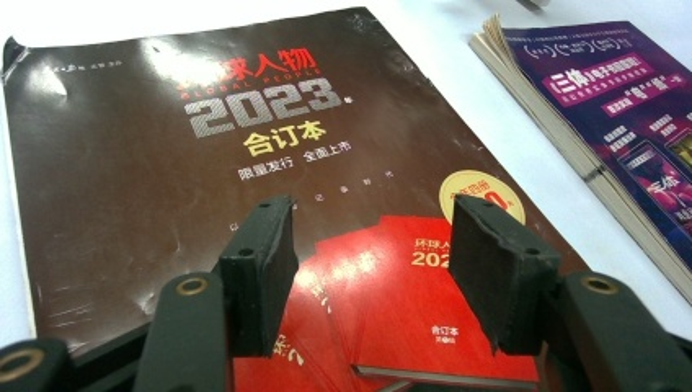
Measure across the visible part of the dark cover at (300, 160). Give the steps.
Actual size: about 21.2 cm
Endpoints: (20, 204), (474, 134)
Size in the image = sqrt((474 - 20)^2 + (204 - 134)^2) = 459 px
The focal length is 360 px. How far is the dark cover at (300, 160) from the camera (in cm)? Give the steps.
Distance = focal length * actual size / size in the image = 360 * 21.2 / 459 = 16.6 cm
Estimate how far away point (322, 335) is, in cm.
12.9
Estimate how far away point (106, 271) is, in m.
0.125
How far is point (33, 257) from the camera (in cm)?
12.3
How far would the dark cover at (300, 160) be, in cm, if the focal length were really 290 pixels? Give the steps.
Distance = focal length * actual size / size in the image = 290 * 21.2 / 459 = 13.4 cm
